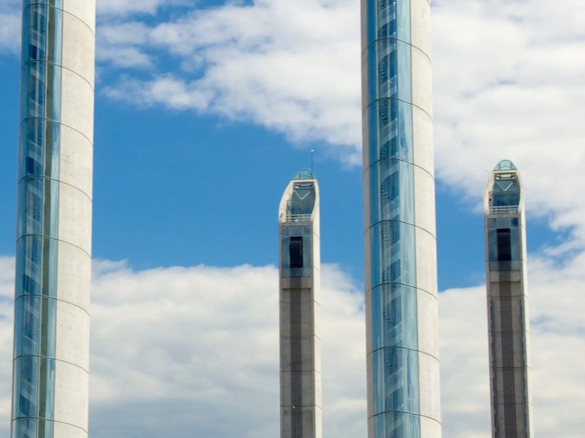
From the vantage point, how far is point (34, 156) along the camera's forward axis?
69.6 m

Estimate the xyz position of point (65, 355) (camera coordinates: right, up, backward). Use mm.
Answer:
(-9613, -5856, -68589)

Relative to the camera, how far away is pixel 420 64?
7776 cm

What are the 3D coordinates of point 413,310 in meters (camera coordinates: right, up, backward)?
(5.37, -4.11, -74.10)

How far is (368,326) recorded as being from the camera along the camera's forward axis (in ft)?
247

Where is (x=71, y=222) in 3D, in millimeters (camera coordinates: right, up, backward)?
(-9536, -185, -69824)

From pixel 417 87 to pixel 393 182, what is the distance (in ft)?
17.0

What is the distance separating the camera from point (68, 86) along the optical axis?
7068cm

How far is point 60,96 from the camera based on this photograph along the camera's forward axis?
2762 inches

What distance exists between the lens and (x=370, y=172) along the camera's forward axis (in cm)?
7594

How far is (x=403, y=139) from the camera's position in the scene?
7540 centimetres

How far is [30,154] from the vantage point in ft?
229

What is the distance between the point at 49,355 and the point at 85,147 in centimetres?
961

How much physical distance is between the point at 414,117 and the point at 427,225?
5054mm

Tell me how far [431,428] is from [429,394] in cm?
152

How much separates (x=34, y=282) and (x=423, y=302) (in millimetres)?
17910

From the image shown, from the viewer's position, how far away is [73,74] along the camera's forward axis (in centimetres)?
7120

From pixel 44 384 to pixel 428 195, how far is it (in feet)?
66.9
